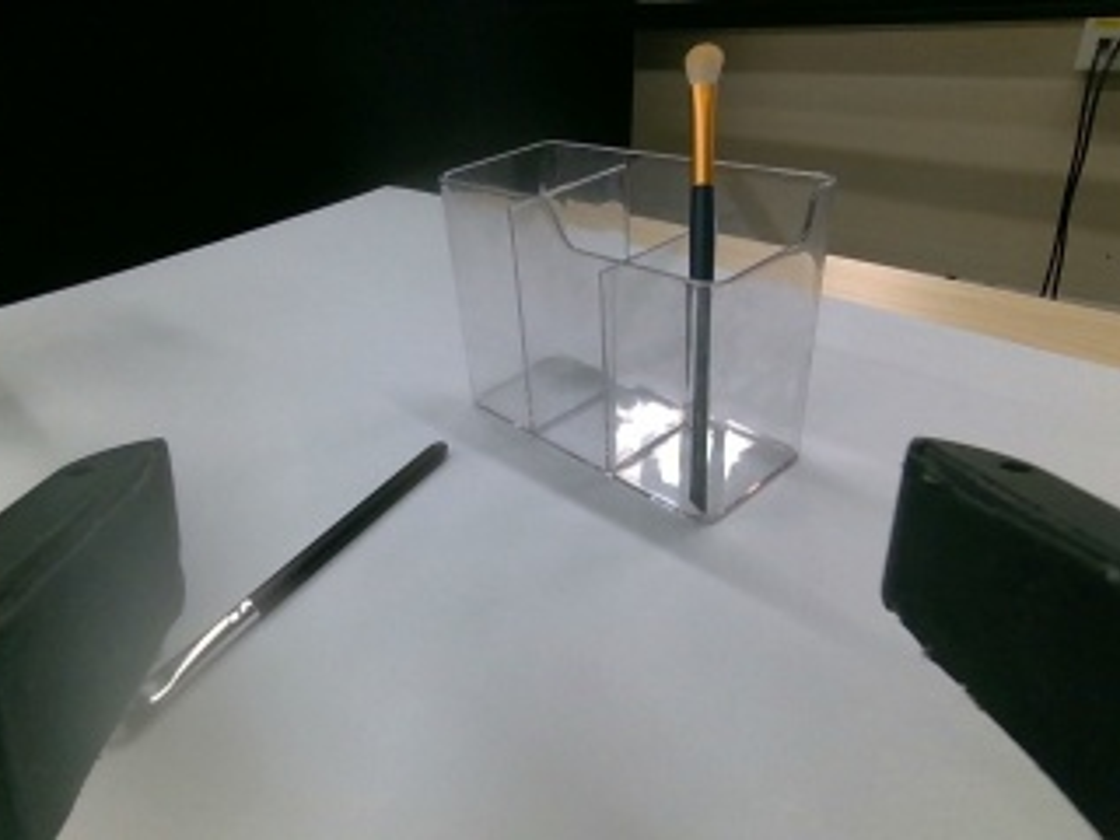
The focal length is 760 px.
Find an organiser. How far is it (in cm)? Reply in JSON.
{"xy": [593, 323], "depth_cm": 24.6}
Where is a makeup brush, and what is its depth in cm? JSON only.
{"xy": [705, 57], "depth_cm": 25.1}
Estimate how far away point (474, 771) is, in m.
0.18
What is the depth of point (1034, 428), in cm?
26.8
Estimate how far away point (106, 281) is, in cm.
54.8
